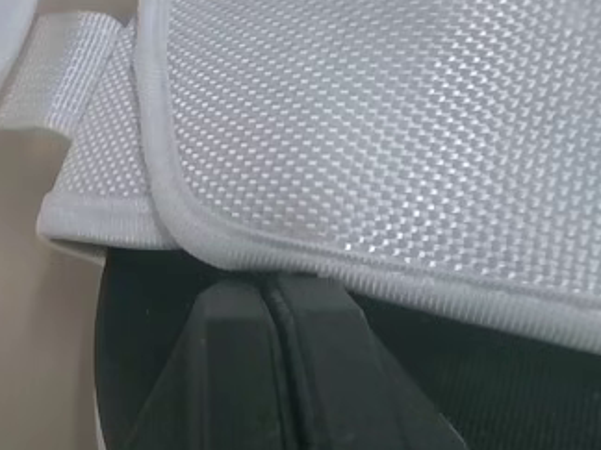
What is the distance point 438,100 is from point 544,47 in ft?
0.052

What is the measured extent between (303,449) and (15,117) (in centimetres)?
9.2

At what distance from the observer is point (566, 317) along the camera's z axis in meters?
0.088

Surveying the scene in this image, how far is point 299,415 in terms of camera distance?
6.3cm

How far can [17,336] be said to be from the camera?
15.0cm

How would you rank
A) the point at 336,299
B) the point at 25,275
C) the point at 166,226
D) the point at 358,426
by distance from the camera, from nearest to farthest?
the point at 358,426 < the point at 336,299 < the point at 166,226 < the point at 25,275

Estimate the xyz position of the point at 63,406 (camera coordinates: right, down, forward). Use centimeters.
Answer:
(-4.5, 3.5, 13.5)

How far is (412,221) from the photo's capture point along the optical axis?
0.095m

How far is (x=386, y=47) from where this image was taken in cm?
11.0

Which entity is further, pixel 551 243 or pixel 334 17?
pixel 334 17

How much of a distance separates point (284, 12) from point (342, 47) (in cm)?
1.5

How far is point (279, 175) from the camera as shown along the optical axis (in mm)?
102

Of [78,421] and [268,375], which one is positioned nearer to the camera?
[268,375]

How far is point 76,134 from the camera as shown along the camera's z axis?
122 millimetres

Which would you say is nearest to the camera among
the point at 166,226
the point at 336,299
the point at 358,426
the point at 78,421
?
the point at 358,426

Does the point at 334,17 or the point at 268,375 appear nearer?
the point at 268,375

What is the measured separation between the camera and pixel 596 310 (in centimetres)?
8.8

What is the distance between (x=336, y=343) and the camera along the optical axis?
7.3cm

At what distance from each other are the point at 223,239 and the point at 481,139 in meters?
0.036

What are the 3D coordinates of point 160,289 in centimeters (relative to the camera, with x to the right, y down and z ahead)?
(-2.1, 1.0, 10.7)

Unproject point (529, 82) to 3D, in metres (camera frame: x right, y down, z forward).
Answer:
(0.030, -0.019, 0.102)
